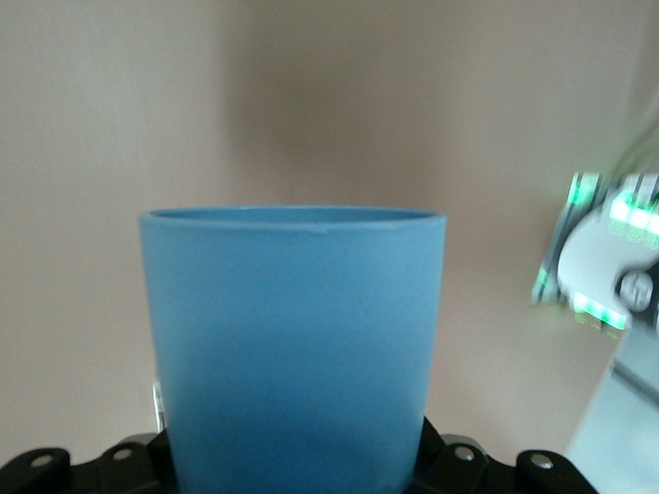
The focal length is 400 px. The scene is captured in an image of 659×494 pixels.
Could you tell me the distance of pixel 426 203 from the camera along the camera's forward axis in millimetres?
472

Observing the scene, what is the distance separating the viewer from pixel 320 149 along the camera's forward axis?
0.41 metres

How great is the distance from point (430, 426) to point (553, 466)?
3.4 cm

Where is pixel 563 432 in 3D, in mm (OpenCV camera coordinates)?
(471, 370, 807)

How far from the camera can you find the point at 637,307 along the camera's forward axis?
491 millimetres

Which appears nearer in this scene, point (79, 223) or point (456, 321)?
point (79, 223)

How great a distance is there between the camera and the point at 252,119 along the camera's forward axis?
1.232 feet

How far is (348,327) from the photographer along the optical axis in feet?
0.27

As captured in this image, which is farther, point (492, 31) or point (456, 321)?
point (456, 321)

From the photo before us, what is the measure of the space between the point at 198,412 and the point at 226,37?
0.34 metres

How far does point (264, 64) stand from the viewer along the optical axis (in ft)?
1.17

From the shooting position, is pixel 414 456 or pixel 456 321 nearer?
pixel 414 456

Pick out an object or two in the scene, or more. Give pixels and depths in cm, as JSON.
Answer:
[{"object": "cup", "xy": [293, 350], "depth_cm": 8.0}]

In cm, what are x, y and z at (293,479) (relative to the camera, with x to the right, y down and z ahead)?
(-0.9, 5.1, 8.8)

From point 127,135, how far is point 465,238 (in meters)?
0.40

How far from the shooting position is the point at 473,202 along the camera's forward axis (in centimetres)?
49.1

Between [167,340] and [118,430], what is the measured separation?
0.49 m

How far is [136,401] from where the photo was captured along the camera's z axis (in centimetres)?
47.1
